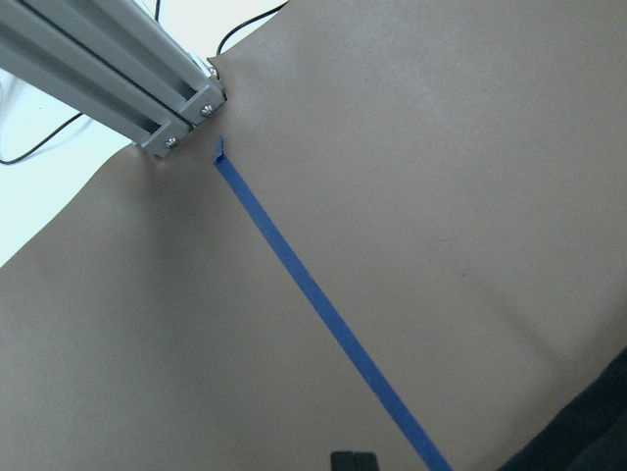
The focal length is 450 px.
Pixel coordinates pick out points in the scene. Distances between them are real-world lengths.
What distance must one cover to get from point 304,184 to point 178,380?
0.147 meters

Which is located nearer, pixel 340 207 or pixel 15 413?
pixel 340 207

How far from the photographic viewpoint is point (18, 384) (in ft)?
1.077

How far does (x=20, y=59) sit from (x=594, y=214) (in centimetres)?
28.6

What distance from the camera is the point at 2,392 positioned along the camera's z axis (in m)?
0.331

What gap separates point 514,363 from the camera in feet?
0.763

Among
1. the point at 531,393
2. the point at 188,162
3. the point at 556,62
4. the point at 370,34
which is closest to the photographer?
the point at 531,393

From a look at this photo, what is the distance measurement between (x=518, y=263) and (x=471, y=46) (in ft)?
0.428

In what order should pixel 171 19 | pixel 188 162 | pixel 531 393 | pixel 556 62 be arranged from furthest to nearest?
pixel 171 19 → pixel 188 162 → pixel 556 62 → pixel 531 393

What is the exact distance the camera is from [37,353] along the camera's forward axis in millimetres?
327

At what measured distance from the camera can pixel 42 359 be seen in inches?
12.80

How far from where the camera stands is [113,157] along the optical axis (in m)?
0.331

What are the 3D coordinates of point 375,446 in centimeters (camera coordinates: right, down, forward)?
(3.3, 11.5, 24.6)

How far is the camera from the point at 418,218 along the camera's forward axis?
258mm

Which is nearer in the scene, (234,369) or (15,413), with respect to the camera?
(234,369)

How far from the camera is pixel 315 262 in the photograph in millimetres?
273

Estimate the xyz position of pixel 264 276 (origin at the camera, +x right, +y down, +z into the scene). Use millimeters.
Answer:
(-32, 26, 283)

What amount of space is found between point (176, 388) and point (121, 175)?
0.155 m

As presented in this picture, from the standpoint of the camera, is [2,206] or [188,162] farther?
[2,206]

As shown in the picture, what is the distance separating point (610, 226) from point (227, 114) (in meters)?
0.236

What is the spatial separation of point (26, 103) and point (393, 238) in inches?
19.13

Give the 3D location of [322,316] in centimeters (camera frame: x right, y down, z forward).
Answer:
(0.5, 4.8, 26.7)

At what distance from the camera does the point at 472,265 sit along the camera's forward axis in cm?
24.6
